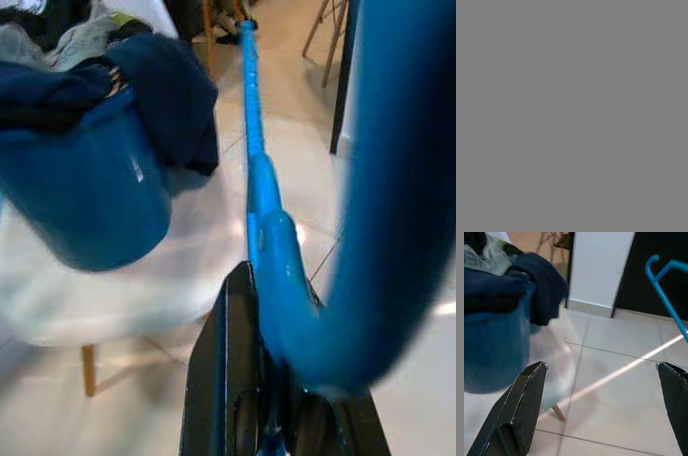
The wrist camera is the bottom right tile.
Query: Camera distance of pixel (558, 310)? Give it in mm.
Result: 486 mm.
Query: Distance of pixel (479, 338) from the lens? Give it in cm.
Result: 33 cm.
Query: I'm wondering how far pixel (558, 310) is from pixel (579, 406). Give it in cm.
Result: 58 cm.
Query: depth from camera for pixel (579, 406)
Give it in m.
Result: 0.91 m.
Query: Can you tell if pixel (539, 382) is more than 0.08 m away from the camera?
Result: Yes.
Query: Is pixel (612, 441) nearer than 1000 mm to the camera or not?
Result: Yes.
